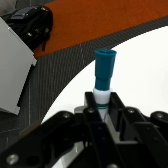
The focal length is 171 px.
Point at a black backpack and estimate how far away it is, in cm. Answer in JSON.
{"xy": [30, 25], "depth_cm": 127.1}
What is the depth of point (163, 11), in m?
1.137
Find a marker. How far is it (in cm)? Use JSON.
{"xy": [104, 67], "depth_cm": 14.6}
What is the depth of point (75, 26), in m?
1.348
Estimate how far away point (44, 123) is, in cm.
11.2
